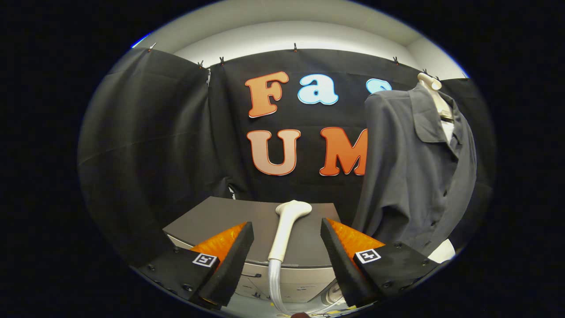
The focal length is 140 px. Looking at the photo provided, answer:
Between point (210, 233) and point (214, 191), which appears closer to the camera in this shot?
point (210, 233)

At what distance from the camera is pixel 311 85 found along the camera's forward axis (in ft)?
2.483

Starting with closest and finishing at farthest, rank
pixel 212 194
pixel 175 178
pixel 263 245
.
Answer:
pixel 263 245 → pixel 175 178 → pixel 212 194

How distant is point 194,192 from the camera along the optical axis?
767 mm

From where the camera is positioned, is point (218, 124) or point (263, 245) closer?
point (263, 245)

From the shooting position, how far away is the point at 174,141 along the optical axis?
2.121 ft

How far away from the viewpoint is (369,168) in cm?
23.8

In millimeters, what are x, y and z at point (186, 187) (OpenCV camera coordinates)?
(-603, 160, 716)

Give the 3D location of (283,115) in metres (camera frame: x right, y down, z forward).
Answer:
(-0.021, -0.352, 0.841)

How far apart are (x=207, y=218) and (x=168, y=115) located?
0.716 m

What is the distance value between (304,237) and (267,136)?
733 mm

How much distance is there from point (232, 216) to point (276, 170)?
562mm

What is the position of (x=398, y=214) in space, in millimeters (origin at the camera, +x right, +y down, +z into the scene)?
(191, 97, 176)

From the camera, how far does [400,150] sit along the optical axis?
190 millimetres

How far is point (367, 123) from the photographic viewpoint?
9.77 inches

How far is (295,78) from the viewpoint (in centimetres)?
76.5

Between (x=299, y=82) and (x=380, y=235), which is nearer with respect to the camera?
(x=380, y=235)

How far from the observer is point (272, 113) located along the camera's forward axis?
2.794 ft

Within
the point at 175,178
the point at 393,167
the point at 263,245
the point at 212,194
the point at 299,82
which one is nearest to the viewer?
the point at 393,167

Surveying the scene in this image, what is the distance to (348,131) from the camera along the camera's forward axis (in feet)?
2.561

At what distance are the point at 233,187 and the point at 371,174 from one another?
1026 mm

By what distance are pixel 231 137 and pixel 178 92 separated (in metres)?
0.558

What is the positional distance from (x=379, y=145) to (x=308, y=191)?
0.745m
